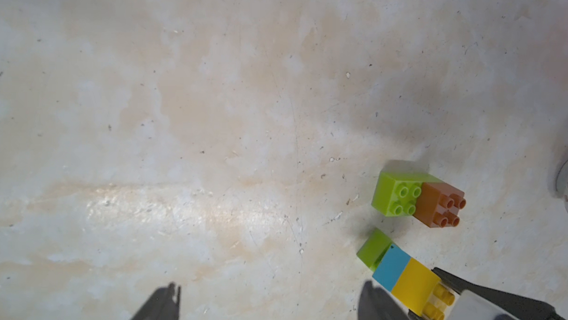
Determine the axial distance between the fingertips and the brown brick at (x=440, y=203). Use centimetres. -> About 14.1 cm along the axis.
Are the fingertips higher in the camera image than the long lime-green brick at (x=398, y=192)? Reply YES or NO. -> NO.
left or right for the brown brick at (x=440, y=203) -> Right, no doubt.
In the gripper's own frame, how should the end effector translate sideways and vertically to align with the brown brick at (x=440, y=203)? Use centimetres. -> To center the brown brick at (x=440, y=203) on the tool axis, the gripper moves 15.1 cm to the right and 9.0 cm down.
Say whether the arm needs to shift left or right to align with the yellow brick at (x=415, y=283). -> Right, as far as I can tell.
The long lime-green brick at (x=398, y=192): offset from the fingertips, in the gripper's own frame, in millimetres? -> You'd move 117 mm to the right, 84 mm down and 146 mm forward.
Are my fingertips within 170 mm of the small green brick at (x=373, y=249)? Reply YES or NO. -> NO
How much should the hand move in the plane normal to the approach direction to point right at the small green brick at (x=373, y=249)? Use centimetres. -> To line the gripper up with the small green brick at (x=373, y=249) in its own frame, it should move 10.4 cm to the right and 14.3 cm down.
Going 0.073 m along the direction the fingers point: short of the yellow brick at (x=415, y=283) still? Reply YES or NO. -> YES
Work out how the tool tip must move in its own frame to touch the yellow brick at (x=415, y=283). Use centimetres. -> In the end effector's own frame, reaching the yellow brick at (x=415, y=283) takes a move of 11.8 cm to the right, 12.4 cm down and 9.7 cm forward.
